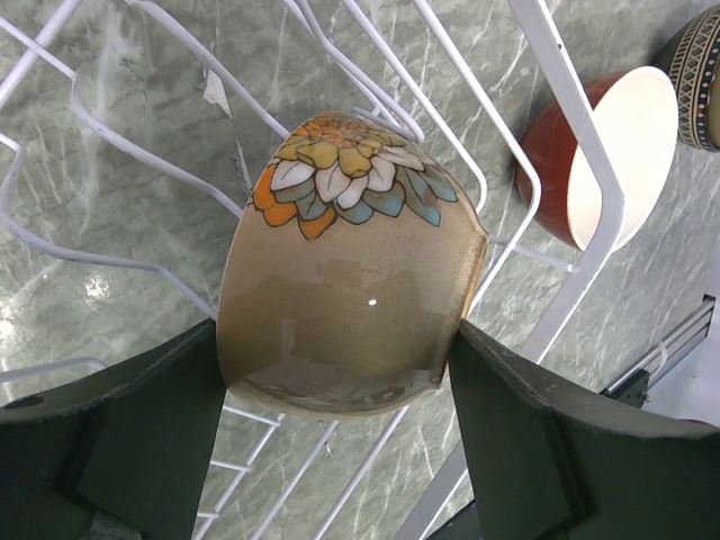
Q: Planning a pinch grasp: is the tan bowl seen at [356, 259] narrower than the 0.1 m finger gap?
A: Yes
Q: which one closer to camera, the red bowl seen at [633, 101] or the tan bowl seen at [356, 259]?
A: The tan bowl
